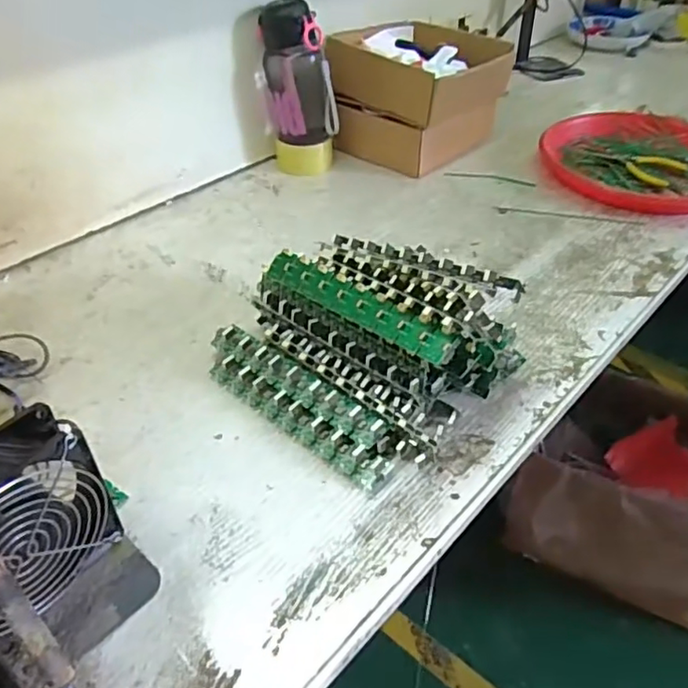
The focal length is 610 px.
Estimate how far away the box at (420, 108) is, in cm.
91.4
